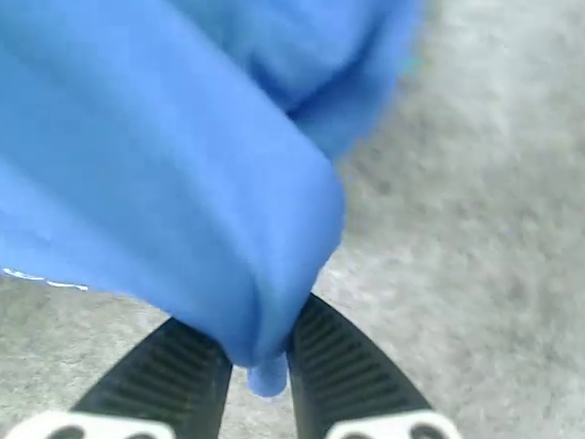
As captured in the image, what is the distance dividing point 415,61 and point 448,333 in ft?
0.465

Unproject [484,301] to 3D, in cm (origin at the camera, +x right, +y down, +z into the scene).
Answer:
(9.9, 4.2, 23.4)

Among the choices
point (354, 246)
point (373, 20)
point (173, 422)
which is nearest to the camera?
point (173, 422)

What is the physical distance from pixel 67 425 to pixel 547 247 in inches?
8.73

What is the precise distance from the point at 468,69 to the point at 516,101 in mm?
26

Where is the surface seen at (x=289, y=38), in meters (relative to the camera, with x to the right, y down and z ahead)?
(-0.001, -0.069, 0.169)

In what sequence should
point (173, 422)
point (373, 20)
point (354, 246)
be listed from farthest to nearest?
1. point (354, 246)
2. point (373, 20)
3. point (173, 422)

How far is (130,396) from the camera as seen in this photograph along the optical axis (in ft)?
0.270

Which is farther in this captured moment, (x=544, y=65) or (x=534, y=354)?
(x=534, y=354)

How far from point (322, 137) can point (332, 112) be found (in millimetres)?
11

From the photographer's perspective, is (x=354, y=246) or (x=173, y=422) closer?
(x=173, y=422)

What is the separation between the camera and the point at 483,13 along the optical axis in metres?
0.181

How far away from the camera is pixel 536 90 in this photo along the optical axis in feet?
0.632

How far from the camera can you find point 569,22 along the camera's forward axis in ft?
0.602

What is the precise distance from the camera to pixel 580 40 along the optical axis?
0.611ft

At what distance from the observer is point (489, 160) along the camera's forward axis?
20.4 centimetres

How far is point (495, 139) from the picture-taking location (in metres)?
0.200

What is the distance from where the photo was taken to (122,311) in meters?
0.225

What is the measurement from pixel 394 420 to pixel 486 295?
0.578 ft

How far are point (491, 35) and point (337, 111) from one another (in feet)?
0.233

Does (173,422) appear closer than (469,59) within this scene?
Yes

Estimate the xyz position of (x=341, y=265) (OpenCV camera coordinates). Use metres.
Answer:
(0.024, 0.023, 0.222)

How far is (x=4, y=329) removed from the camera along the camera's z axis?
22.6cm
